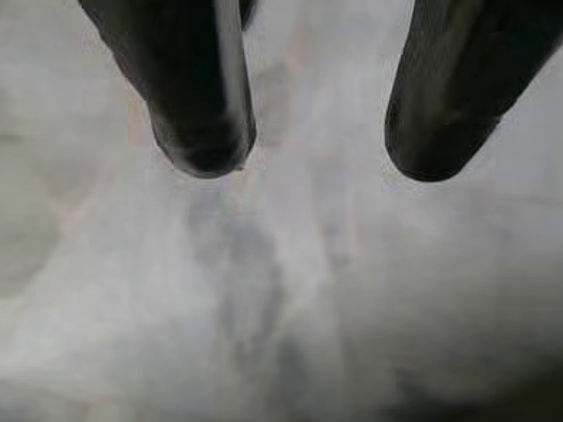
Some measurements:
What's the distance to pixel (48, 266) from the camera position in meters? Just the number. 0.629
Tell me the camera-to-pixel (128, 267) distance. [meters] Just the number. 0.641
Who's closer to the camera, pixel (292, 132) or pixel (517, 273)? pixel (292, 132)
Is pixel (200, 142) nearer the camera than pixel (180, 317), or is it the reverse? pixel (200, 142)
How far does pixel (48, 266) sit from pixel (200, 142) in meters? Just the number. 0.600
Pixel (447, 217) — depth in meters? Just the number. 0.712
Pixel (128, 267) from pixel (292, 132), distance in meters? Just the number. 0.236
